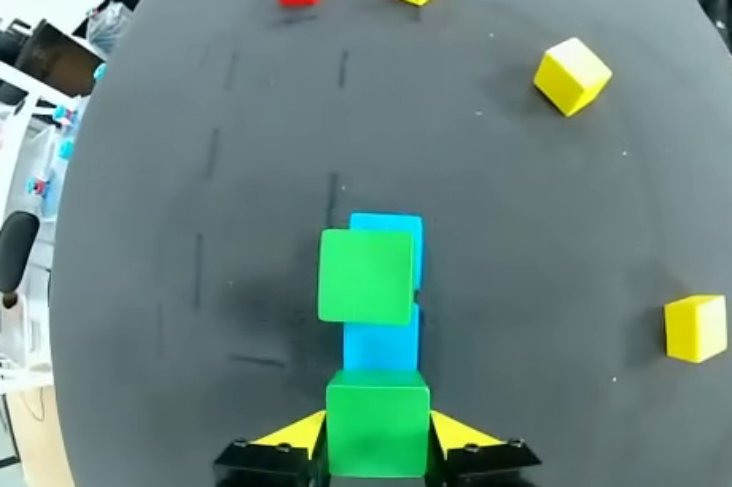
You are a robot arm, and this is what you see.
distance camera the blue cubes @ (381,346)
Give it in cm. 13.4 centimetres.
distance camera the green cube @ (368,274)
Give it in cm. 10.4 centimetres.
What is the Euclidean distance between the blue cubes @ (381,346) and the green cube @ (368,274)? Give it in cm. Estimated: 4.1 centimetres.
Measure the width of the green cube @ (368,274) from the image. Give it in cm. I'd estimate 3.0 centimetres.
